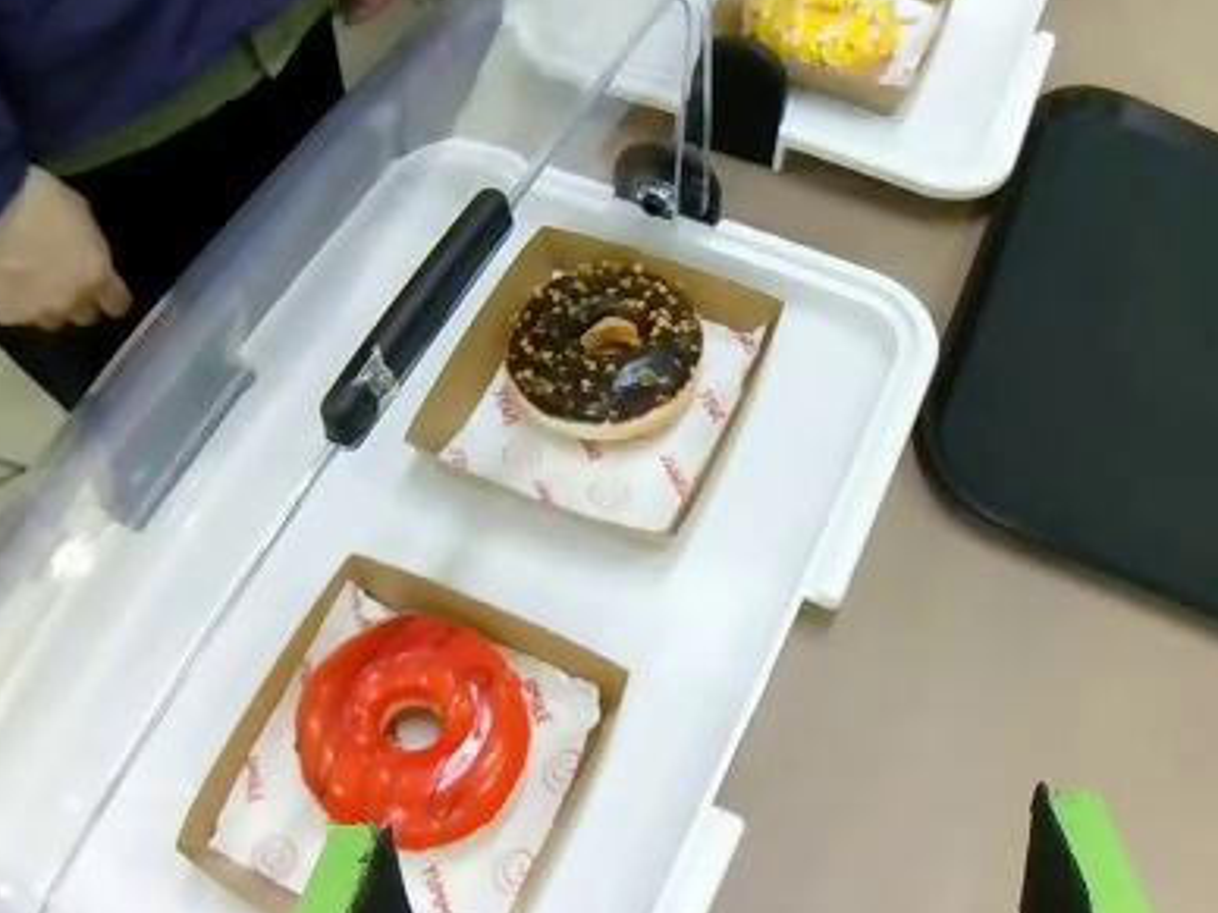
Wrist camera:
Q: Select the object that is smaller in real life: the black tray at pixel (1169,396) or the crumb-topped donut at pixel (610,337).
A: crumb-topped donut
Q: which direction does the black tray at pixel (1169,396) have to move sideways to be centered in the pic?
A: left
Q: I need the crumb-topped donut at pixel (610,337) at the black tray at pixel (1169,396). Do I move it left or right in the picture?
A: right
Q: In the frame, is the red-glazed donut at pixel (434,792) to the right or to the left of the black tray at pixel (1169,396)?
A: left
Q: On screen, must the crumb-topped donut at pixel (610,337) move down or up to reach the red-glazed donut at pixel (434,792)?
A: down
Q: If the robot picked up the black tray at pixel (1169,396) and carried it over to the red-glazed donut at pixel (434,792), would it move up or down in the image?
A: down
